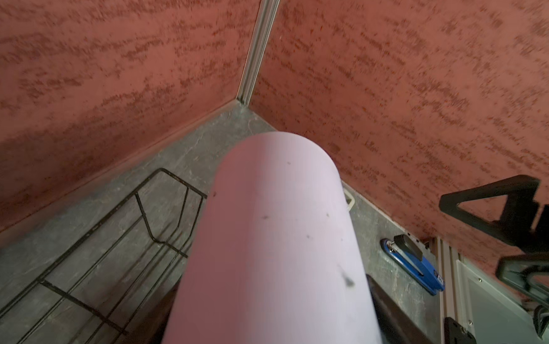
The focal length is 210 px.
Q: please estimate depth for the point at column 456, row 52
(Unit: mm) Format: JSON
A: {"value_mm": 413}
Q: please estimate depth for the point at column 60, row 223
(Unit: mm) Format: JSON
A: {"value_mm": 332}
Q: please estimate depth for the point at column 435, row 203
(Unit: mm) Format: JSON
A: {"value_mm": 595}
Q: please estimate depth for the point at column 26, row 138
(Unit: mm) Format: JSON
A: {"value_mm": 266}
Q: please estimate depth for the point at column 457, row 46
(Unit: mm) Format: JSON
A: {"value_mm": 406}
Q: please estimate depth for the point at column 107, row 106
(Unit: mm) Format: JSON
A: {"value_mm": 332}
